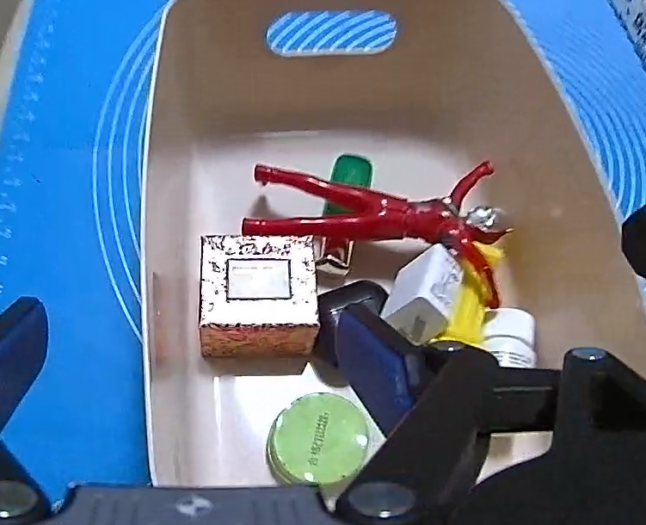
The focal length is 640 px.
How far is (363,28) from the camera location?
48.9cm

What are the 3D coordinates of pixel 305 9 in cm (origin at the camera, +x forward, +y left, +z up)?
(35.4, 0.7, 14.6)

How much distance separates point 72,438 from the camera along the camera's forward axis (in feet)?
1.014

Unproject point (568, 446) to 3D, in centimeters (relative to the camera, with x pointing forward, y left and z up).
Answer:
(7.3, -3.0, -2.3)

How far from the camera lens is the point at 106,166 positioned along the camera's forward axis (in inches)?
15.61

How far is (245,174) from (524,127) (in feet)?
0.576

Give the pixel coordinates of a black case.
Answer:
(346, 299)

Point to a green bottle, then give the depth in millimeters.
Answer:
[350,175], 384 millimeters

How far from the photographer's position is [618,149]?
454 mm

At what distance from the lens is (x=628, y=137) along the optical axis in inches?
18.12

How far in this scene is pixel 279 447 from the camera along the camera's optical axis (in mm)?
303

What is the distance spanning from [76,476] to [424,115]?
0.309 metres

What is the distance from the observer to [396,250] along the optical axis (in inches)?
15.01

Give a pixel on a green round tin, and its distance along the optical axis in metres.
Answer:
(320, 437), 0.306 metres

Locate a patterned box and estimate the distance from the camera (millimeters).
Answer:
[260,295], 319 millimeters

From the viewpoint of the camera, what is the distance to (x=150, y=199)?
264 mm

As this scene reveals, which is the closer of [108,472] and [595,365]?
[595,365]

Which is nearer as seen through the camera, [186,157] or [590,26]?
[186,157]

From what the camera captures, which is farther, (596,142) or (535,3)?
(535,3)

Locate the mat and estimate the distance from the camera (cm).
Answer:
(66, 114), 41.5 cm

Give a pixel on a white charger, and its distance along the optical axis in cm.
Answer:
(427, 291), 30.9 cm

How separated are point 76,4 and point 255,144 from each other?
0.218 m

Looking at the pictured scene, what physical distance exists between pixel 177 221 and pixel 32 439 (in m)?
0.141
